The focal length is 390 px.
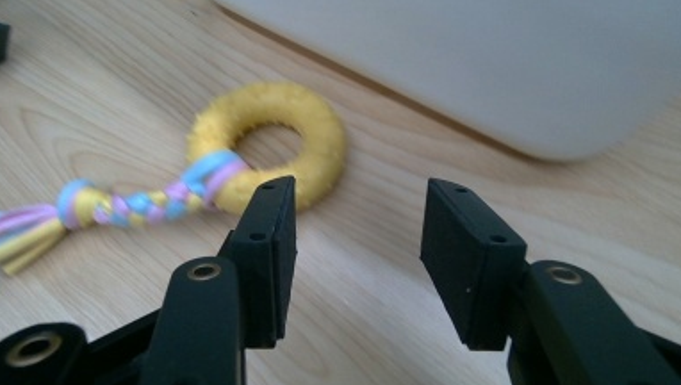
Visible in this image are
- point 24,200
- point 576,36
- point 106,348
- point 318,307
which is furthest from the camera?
point 24,200

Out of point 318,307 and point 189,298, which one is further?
point 318,307

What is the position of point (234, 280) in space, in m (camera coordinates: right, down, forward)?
(-0.019, 0.016, 0.067)

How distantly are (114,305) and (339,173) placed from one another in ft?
0.34

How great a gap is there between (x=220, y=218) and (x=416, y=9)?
11.3 cm

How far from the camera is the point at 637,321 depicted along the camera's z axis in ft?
0.48

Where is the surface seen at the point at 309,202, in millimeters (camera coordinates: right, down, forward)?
(-13, 4, 161)

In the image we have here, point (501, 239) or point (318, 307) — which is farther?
point (318, 307)

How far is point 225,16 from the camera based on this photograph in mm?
231

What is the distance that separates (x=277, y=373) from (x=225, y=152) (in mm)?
85

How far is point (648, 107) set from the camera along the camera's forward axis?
13.4cm

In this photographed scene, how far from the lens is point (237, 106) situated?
17.3cm

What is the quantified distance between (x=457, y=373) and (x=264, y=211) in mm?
97

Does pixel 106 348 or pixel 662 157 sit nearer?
pixel 106 348

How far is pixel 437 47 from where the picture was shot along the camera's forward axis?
0.15 metres

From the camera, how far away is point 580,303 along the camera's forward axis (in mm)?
63

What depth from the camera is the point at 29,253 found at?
6.05 inches

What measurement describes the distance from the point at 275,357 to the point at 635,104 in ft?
0.49

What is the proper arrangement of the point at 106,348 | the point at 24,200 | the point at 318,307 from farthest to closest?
the point at 24,200, the point at 318,307, the point at 106,348

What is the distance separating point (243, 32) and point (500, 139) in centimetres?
15.4

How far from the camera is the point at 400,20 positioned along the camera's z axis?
14.7 cm

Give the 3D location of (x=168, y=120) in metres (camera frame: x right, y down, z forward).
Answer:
(-0.086, -0.036, 0.191)

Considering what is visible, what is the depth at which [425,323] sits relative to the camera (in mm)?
145
